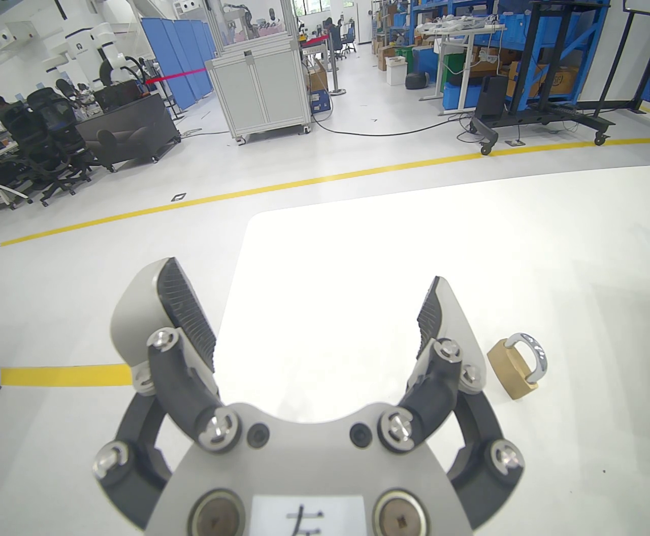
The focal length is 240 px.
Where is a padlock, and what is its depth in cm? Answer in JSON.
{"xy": [519, 366], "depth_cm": 19.8}
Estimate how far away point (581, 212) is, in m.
0.341
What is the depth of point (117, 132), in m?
2.695
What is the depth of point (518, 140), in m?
1.893
